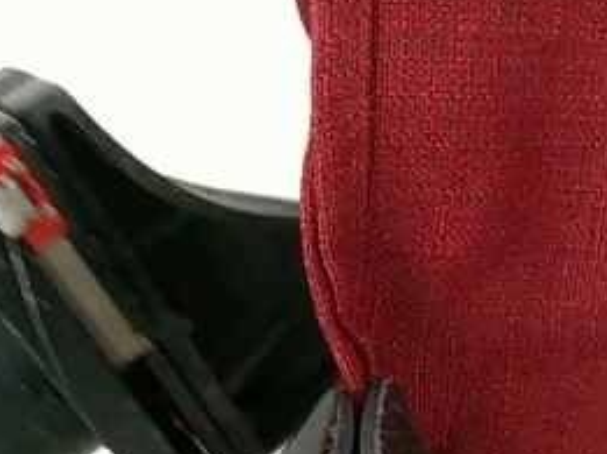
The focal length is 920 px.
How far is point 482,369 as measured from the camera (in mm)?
163

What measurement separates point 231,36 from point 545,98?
6.21 inches

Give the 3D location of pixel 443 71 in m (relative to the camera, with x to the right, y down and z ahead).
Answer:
(0.021, -0.023, 0.140)

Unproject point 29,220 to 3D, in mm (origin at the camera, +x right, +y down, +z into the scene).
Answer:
(-47, -1, 165)

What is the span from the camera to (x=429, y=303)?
156 mm

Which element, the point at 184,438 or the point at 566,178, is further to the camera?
the point at 184,438

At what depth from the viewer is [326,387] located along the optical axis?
0.223 meters

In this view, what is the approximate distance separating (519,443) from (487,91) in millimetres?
70

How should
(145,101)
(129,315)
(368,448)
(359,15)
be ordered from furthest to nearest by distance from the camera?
(145,101), (129,315), (359,15), (368,448)

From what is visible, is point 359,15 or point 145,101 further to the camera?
point 145,101

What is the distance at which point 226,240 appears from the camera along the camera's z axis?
0.207 meters

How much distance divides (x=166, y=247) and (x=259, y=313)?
0.029m

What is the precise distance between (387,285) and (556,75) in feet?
0.143

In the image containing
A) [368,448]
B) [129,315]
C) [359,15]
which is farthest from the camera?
[129,315]

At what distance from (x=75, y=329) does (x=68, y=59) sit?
0.599 ft

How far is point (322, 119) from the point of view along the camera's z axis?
5.50 inches

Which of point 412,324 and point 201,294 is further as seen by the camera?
point 201,294

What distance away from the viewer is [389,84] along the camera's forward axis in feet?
0.456

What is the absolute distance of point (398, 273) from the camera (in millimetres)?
153

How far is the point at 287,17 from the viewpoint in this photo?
27.2cm

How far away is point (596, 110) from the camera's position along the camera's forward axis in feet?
0.485

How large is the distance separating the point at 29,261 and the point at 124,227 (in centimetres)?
2.5

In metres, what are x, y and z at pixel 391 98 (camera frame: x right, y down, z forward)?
(0.014, -0.019, 0.140)
